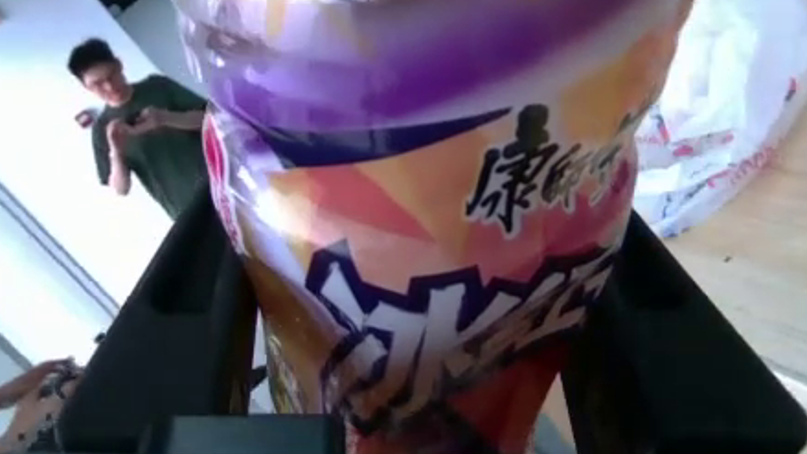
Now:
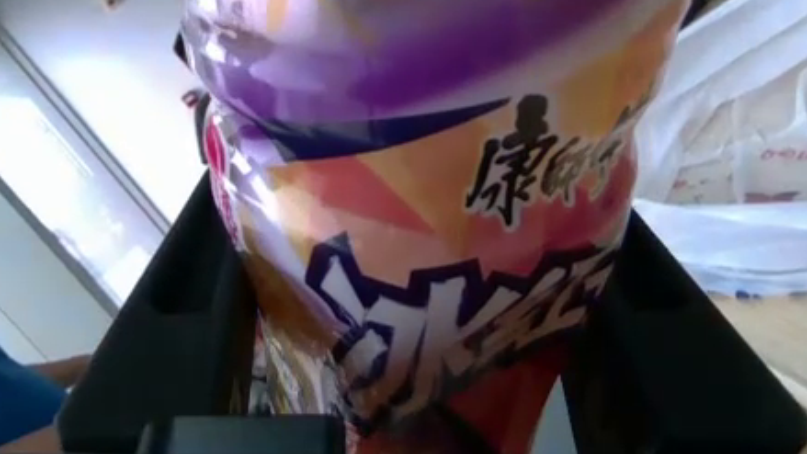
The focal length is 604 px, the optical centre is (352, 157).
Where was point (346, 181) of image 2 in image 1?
moved
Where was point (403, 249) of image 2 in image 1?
moved
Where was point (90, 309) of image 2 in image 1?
out of view
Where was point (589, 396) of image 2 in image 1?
on the gripper
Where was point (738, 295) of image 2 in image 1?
hidden
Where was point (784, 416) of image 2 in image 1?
on the gripper
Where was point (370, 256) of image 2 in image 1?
moved
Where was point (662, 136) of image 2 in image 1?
hidden
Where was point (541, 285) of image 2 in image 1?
on the gripper
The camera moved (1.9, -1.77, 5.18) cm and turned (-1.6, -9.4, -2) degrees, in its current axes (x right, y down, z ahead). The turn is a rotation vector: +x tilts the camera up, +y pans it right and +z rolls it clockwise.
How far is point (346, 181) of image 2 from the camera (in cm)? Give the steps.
Same point in image 1: it moved, so can't triangulate
Depth by eye: about 6.8 cm
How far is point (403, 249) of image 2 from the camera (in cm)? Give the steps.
Same point in image 1: it moved, so can't triangulate
Depth by eye: about 7.1 cm
